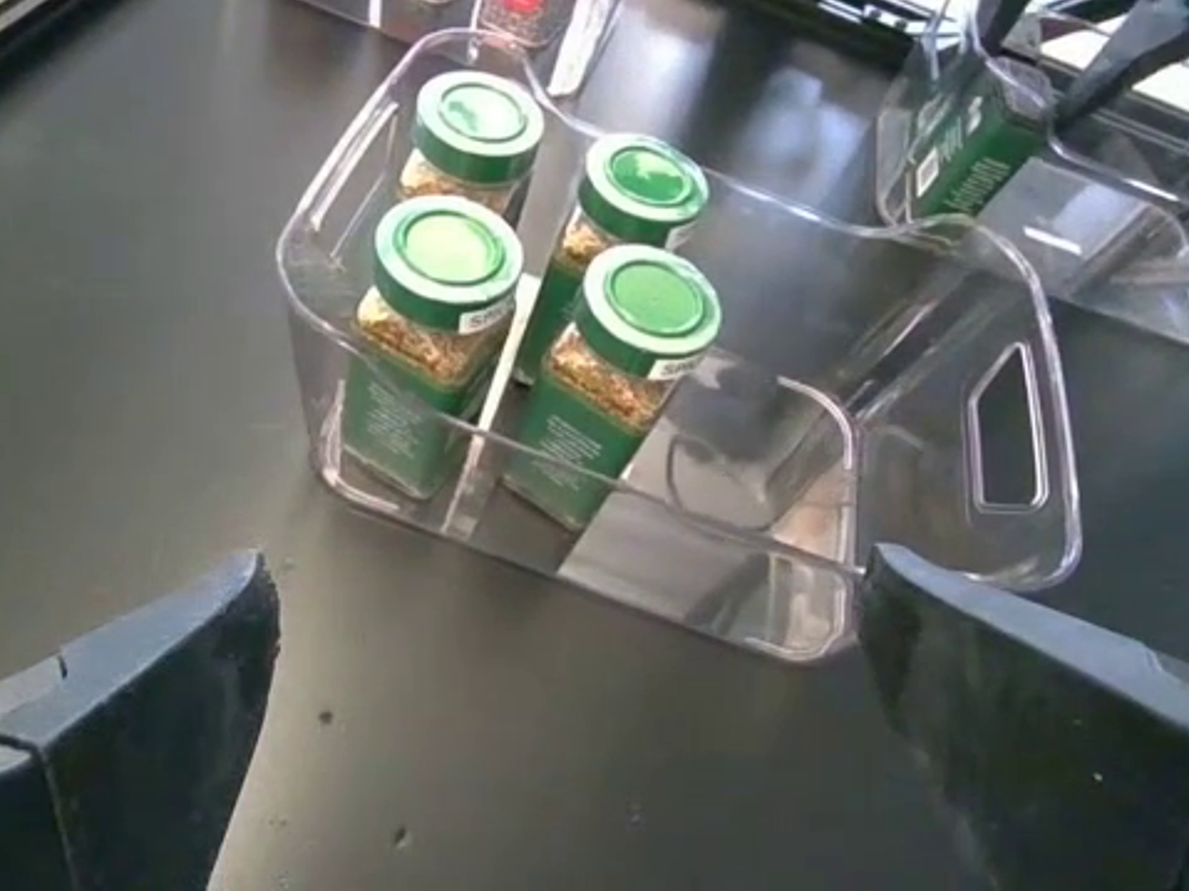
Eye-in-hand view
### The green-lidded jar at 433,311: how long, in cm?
10.1 cm

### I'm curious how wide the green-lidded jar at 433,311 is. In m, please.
0.045 m

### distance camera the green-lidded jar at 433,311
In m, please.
0.231 m

